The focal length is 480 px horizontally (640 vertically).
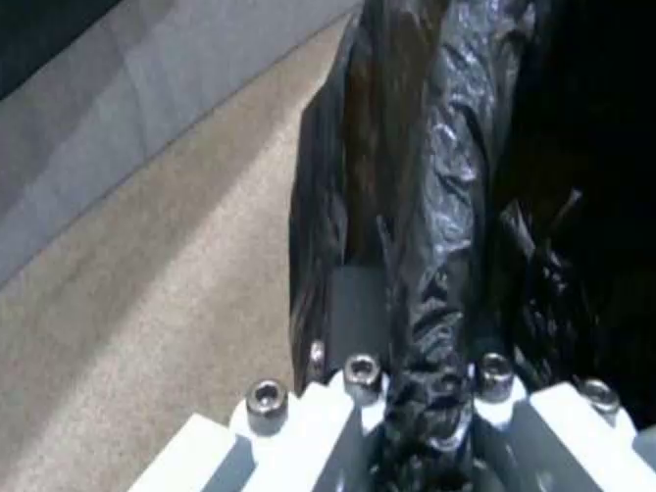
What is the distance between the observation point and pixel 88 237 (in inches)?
21.52

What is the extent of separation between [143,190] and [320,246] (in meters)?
0.498

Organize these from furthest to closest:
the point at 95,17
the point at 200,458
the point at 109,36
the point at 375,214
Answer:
the point at 109,36
the point at 95,17
the point at 375,214
the point at 200,458

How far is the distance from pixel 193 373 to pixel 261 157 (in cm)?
22.2

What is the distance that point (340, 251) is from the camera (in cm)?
12.2

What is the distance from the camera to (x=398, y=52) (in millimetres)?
109

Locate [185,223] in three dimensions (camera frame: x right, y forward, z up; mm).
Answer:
(-161, 553, 19)

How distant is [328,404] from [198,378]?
0.414m

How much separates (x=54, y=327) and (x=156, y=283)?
10.3 centimetres

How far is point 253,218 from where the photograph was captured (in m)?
0.555

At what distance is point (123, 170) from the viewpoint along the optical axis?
570 millimetres

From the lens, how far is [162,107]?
22.33 inches

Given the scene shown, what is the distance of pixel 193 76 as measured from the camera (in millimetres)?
579

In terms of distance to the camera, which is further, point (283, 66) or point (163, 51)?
point (283, 66)

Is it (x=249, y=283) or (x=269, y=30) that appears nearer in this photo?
(x=249, y=283)

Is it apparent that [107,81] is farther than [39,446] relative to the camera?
Yes

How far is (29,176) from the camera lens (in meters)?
0.487

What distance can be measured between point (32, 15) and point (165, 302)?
0.765ft

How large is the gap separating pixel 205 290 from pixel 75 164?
170 millimetres

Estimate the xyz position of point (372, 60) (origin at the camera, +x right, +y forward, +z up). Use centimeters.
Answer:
(1.1, 12.0, 3.5)

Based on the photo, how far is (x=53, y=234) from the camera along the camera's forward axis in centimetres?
54.0

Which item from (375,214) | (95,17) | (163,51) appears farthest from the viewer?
(163,51)

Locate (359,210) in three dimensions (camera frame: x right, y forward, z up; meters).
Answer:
(0.008, 0.118, 0.007)
